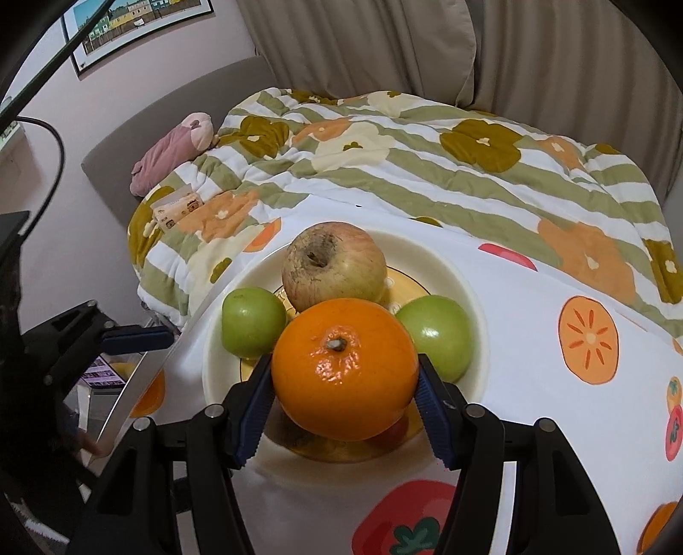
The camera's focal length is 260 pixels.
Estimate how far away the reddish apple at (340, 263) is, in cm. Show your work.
True span: about 6.7 cm
Opposite edges: (281, 271), (384, 258)
Span in the image = sqrt((384 - 281)^2 + (271 - 258)^2) = 104 px
Depth = focal length * true span / span in the image = 260 * 6.7 / 104 = 16.8 cm
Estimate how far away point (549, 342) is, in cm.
15.5
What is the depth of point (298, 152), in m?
0.743
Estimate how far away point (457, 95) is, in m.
0.719
